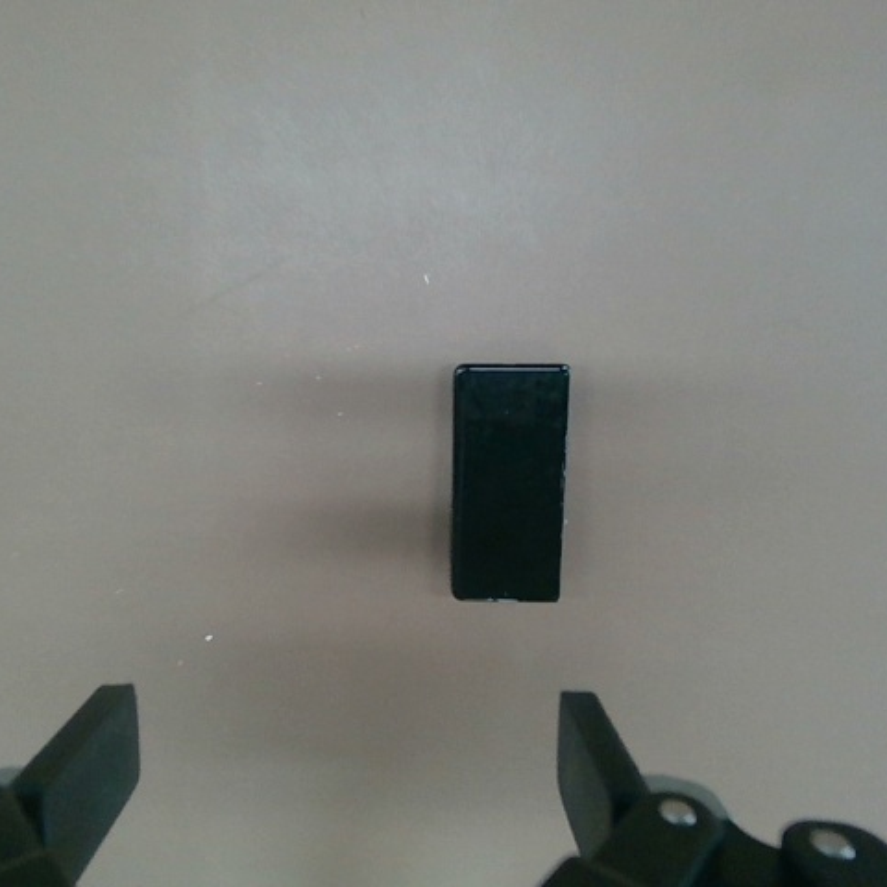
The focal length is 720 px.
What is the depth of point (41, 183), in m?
0.429
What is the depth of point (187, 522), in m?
0.477
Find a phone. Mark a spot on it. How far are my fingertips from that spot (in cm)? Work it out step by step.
Where the fingertips would meet: at (354, 706), depth ≈ 16.4 cm
Phone: at (510, 405), depth ≈ 44.4 cm
Ahead = object depth - fingertip depth = 44.4 - 16.4 = 28.0 cm
Right of the fingertips ≈ 7.8 cm
Down from the fingertips ≈ -8.5 cm
Total distance = √(ahead² + right² + down²) = √(28.0² + 7.8² + (-8.5)²) = 30.3 cm
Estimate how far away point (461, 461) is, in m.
0.453
